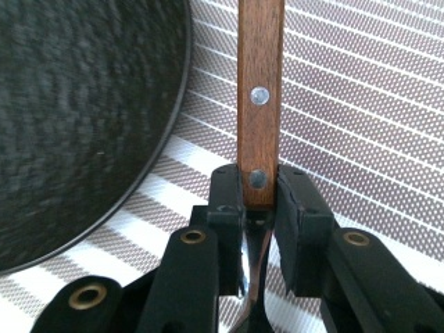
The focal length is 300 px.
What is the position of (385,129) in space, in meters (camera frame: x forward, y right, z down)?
(0.141, 0.078, -0.018)

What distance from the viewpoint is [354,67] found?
0.15 meters

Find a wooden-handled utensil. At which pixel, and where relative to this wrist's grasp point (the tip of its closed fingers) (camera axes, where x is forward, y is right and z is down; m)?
(260, 90), offset (-0.029, 0.000, -0.027)

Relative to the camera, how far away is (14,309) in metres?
0.15

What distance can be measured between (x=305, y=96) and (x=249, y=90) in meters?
0.08

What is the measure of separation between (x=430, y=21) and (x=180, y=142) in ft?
0.46

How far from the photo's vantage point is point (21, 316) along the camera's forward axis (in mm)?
151

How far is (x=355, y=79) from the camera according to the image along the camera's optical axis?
148mm

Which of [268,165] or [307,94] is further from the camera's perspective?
[307,94]

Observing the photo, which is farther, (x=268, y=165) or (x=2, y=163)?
(x=2, y=163)

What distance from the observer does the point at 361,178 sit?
0.456 ft

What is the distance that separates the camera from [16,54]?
172mm

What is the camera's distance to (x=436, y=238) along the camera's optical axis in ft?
0.42

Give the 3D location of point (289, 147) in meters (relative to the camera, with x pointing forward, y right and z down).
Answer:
(0.147, 0.033, -0.009)

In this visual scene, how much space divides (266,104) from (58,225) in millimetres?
109

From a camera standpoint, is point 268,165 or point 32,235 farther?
point 32,235

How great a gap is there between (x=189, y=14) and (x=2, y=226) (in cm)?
13.4

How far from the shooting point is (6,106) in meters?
0.17
